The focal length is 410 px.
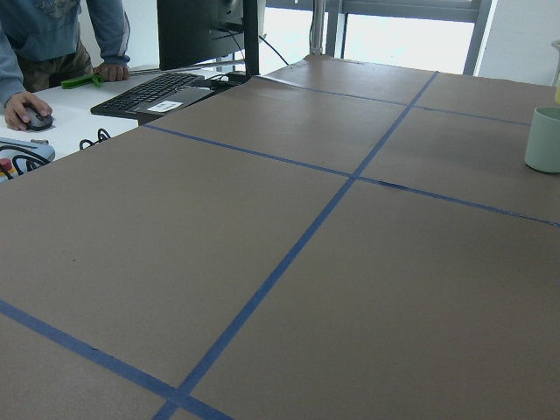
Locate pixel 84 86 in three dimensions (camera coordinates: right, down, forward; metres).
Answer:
(-0.634, -0.407, 1.315)

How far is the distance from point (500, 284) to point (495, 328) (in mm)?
64

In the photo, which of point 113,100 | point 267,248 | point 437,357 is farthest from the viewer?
point 113,100

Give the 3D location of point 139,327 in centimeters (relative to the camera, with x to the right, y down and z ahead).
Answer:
(-11.7, 9.7, 34.0)

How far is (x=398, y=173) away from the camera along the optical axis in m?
0.606

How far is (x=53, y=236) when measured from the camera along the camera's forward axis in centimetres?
44.7

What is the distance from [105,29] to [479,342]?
1.375 meters

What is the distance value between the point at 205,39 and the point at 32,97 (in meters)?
0.455

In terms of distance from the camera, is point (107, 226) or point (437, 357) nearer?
point (437, 357)

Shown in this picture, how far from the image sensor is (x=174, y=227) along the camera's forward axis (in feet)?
1.533

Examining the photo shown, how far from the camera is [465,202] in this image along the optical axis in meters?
0.539

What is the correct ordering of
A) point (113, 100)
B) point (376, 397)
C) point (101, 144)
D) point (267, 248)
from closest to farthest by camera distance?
point (376, 397) → point (267, 248) → point (101, 144) → point (113, 100)

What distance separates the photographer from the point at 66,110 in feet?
3.653

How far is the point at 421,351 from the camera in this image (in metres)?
0.327

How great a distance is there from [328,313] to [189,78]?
44.84 inches

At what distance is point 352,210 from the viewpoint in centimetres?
51.3

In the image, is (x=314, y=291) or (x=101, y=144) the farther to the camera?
(x=101, y=144)

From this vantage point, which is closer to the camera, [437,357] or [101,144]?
[437,357]

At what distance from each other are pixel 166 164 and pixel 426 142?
1.464ft

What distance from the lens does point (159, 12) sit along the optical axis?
0.875m

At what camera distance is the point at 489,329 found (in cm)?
34.9

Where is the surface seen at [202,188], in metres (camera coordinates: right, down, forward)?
(-0.105, -0.031, 0.551)

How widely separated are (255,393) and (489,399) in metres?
0.168
